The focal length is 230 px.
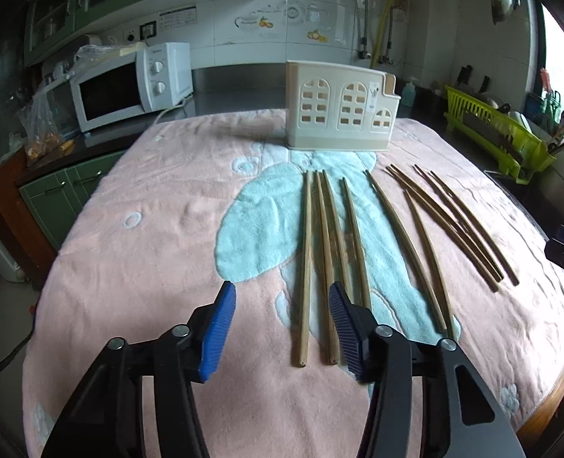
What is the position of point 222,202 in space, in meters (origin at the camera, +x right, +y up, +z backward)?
(-0.066, 0.029, -0.249)

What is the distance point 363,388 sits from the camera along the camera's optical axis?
119mm

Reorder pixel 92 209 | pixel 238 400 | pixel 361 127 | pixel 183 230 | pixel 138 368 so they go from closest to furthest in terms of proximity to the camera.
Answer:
1. pixel 138 368
2. pixel 238 400
3. pixel 183 230
4. pixel 92 209
5. pixel 361 127

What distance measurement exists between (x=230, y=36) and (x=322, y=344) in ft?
3.74

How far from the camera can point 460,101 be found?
556mm

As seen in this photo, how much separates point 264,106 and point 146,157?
0.39 meters

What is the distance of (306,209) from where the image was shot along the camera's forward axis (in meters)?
0.24

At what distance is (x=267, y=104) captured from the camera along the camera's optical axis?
0.62 metres

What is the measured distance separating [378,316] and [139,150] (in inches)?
18.46

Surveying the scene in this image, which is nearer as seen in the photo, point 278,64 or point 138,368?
point 138,368

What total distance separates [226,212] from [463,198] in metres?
0.35

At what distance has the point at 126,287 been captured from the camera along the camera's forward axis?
16.4 centimetres

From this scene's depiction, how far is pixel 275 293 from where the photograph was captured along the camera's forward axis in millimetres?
173

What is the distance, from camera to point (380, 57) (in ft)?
2.79

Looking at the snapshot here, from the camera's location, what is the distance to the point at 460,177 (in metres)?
0.33

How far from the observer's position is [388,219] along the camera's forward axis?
0.24 meters

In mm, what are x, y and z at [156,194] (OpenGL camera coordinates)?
(-160, 44, -260)

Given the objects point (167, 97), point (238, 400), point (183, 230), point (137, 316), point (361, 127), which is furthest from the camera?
point (167, 97)

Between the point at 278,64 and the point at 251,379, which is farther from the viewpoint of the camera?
the point at 278,64

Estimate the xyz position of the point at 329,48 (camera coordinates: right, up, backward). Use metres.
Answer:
(0.229, 0.864, -0.833)

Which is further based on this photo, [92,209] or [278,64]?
[278,64]

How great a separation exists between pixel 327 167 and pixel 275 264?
7.05 inches

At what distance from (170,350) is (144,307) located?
0.391 ft
